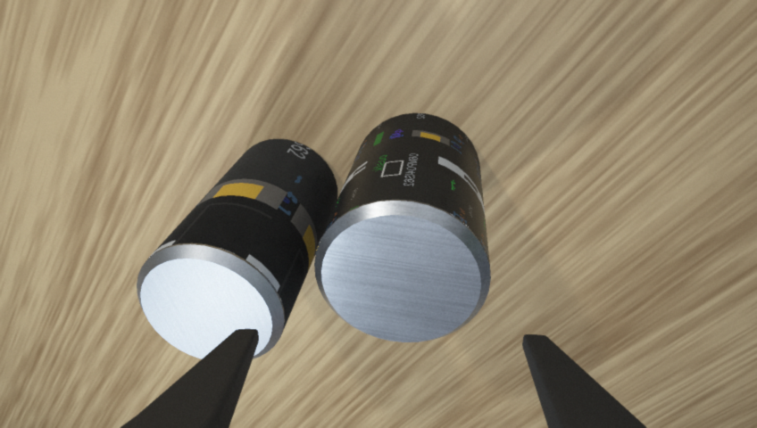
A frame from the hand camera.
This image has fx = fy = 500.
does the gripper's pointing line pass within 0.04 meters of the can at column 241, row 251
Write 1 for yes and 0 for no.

0

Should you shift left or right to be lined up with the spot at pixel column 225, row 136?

left

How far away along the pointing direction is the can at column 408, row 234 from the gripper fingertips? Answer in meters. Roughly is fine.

0.08

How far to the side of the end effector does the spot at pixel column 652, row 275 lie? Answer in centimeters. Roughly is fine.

right 17

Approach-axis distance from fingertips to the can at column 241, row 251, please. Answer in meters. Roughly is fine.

0.08

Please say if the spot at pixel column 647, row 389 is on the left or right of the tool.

right

